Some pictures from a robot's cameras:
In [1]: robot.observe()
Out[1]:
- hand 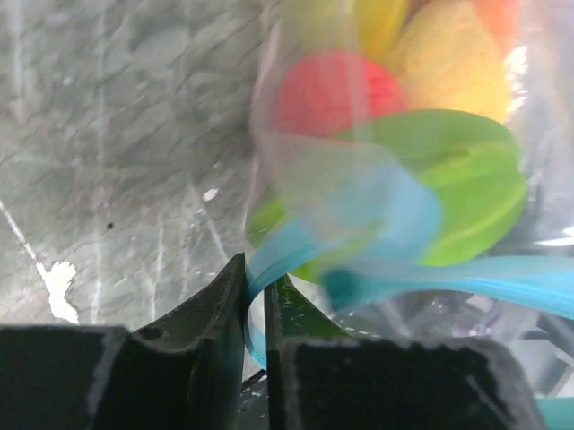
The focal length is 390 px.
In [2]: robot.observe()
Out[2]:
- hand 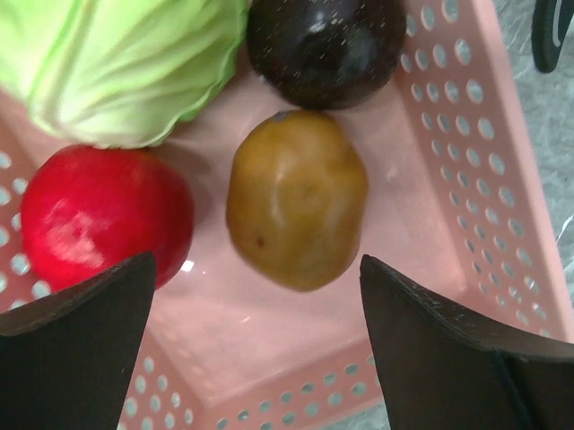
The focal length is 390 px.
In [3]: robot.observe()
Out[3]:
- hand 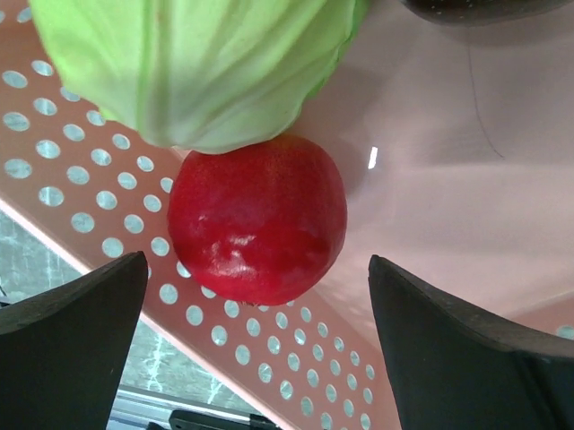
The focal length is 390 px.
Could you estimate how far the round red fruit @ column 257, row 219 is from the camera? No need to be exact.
approximately 13cm
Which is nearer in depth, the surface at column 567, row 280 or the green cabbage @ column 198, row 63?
the green cabbage @ column 198, row 63
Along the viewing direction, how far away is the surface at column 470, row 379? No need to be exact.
approximately 7cm
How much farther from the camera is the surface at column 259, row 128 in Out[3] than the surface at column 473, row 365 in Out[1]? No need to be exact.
8cm
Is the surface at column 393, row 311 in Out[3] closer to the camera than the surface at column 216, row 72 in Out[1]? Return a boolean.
true
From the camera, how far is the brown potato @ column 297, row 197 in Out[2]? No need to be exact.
approximately 16cm
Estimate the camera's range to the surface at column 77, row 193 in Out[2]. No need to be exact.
approximately 14cm
